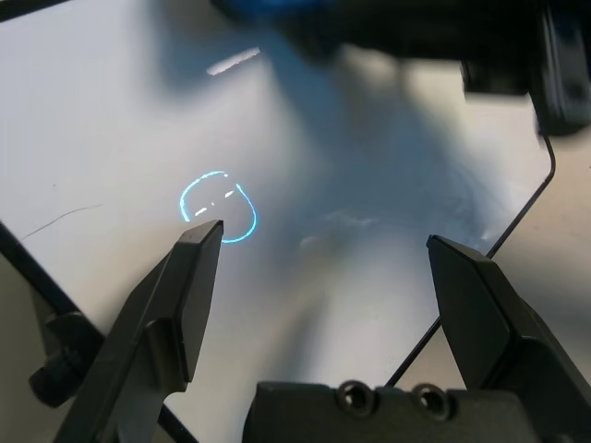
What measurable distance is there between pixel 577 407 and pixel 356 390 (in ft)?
0.143

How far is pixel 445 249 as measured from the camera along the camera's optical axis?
113 mm

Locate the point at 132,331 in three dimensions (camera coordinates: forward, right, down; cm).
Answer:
(6.9, -3.1, 2.1)

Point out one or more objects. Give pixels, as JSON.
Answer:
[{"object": "doodle", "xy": [219, 205]}]

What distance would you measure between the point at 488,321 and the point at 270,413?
0.060 metres

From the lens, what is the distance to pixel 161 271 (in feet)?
0.283

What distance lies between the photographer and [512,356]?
8.0 centimetres

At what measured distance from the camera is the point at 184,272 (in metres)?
0.085

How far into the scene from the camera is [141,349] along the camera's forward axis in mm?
68

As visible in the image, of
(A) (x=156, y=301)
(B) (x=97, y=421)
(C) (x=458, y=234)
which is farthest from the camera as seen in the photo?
(C) (x=458, y=234)

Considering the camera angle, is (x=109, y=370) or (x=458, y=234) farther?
(x=458, y=234)

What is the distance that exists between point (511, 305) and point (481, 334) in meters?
0.011

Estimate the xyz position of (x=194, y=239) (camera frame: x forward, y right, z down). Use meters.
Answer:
(0.100, -0.028, 0.004)

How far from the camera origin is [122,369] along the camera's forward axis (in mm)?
62

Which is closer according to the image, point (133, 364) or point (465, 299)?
point (133, 364)

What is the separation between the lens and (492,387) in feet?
0.283

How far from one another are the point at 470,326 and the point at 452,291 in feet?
0.046

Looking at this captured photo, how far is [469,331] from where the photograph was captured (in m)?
0.096
